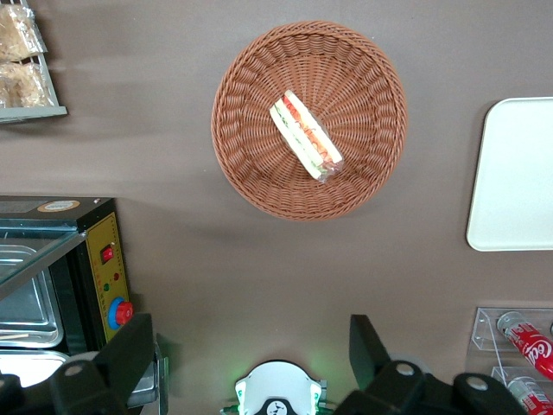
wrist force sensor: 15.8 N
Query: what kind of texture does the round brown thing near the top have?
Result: woven wicker
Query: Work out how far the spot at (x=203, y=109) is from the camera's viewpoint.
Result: 55.3 cm.
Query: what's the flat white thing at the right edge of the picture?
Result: a white tray
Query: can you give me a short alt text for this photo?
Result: robot gripper over a table with food items
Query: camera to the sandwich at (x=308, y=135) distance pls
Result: 46.7 cm.
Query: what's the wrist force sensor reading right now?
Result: the wrist force sensor reads 15.8 N.
